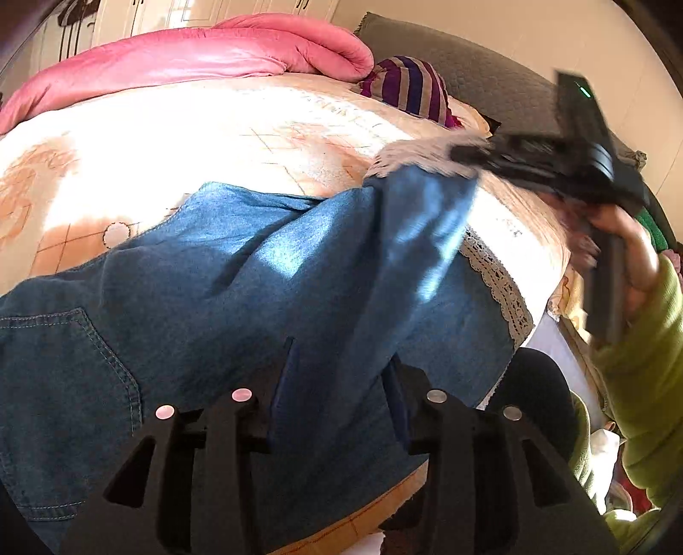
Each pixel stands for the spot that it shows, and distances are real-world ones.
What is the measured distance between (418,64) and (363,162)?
104.1 centimetres

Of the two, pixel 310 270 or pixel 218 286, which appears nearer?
pixel 218 286

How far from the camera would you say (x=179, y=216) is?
14.9 cm

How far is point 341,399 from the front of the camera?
4.71 inches

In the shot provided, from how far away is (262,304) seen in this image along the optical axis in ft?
0.44

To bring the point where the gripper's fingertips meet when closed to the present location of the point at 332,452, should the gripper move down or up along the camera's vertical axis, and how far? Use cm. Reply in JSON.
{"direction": "down", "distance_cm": 4.6}

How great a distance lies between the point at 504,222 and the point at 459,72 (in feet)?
4.35

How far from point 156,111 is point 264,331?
0.44 meters

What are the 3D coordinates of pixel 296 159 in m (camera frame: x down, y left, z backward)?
(-0.141, 0.050, -0.279)

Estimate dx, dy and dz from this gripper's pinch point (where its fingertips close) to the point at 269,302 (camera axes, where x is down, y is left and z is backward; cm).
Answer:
(-2.4, 3.7, -0.6)

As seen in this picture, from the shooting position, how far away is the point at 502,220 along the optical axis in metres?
0.38

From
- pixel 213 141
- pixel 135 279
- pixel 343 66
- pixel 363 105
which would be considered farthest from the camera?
pixel 343 66

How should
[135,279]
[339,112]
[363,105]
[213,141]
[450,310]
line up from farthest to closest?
[363,105] > [339,112] > [213,141] > [450,310] > [135,279]

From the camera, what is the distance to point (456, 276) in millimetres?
216

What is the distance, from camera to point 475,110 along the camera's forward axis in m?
0.99

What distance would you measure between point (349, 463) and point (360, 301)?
0.298 ft

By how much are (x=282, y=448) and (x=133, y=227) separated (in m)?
0.18

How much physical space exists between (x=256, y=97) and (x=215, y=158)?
314 mm

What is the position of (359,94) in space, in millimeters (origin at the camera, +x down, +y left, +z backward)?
(-745, -79, -847)

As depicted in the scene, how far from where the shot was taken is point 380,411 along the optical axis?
0.12 m

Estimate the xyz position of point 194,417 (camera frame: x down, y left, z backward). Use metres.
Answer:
(0.041, 0.044, -0.063)

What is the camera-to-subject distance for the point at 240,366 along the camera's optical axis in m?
0.11

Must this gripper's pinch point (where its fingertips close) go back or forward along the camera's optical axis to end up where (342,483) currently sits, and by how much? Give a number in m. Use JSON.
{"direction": "back", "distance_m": 0.032}

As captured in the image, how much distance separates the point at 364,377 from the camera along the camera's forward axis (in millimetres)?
128

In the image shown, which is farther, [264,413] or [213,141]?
[213,141]

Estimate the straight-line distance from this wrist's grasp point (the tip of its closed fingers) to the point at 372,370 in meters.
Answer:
0.02

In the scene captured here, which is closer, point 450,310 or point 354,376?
point 354,376
